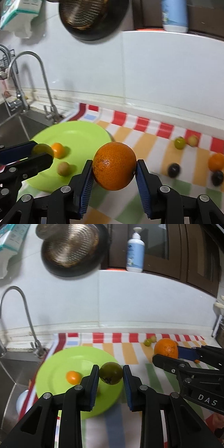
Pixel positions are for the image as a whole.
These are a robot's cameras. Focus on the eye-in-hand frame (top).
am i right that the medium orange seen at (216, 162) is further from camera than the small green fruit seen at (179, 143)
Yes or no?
no

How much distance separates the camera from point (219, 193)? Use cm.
roughly 16cm

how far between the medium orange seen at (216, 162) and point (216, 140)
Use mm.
roughly 97mm

